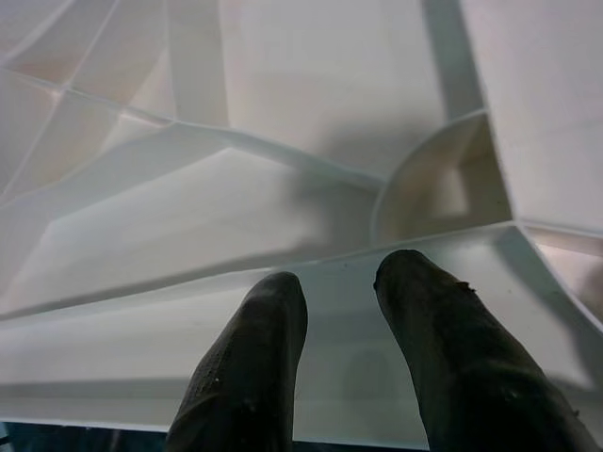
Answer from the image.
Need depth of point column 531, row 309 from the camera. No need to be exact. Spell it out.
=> eleven centimetres
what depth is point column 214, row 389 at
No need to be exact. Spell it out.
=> six centimetres
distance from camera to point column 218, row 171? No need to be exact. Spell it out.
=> eighteen centimetres
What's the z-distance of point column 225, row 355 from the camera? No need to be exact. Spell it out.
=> six centimetres
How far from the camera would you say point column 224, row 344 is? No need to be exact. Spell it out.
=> seven centimetres
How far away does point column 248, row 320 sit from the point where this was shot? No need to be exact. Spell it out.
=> seven centimetres
